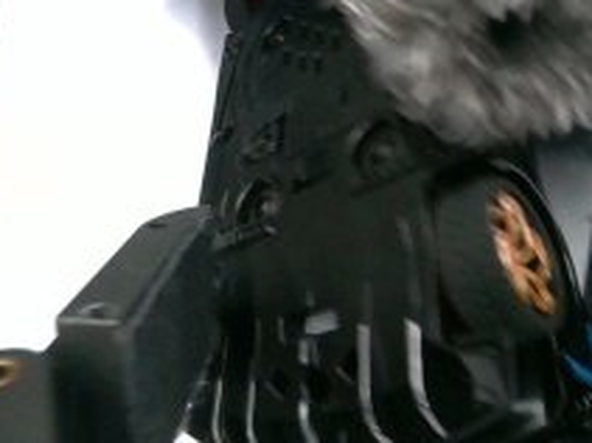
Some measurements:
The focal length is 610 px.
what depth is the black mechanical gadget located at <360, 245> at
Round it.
10cm.
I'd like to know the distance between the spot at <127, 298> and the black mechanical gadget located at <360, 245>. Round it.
4cm.
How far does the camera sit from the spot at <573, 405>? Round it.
9cm.
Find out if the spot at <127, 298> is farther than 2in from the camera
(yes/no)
Yes.
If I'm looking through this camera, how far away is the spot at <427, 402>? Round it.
9cm.
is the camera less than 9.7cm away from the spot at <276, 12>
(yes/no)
No.
